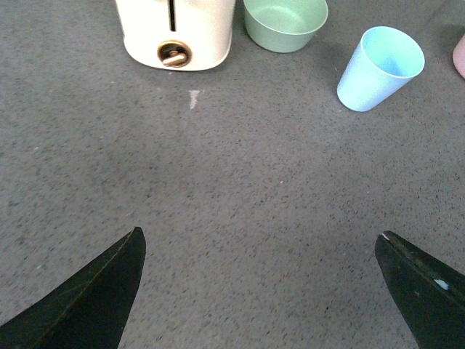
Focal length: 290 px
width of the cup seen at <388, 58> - 7.0 cm
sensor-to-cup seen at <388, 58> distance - 36.5 cm
